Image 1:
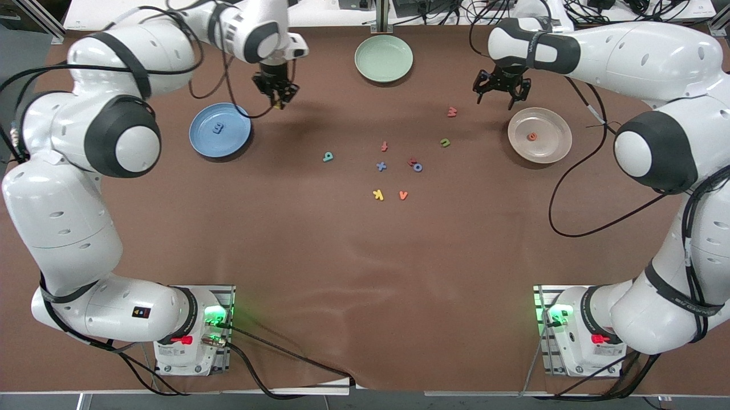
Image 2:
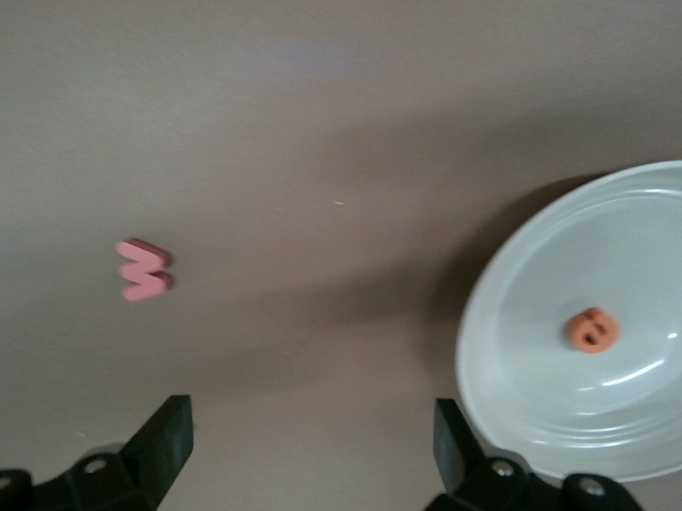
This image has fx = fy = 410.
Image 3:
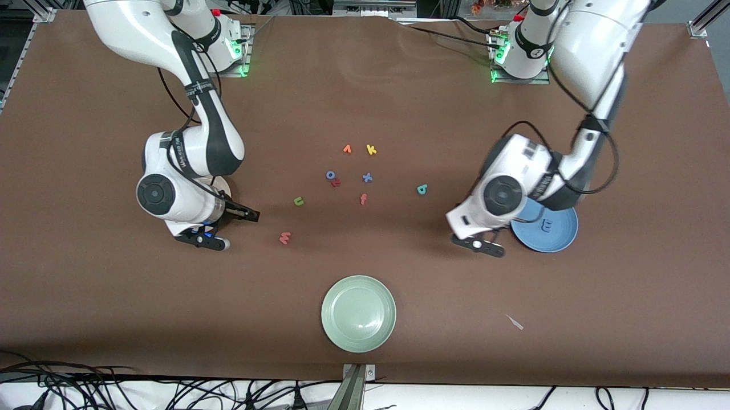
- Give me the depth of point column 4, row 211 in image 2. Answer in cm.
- 22.9 centimetres.
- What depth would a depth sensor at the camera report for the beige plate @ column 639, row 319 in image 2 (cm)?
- 24.3 centimetres.
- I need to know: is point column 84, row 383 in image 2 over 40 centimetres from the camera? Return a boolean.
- False
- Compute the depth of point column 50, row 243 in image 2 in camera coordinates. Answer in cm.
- 23.5 centimetres.
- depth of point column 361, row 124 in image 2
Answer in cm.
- 21.2 centimetres.
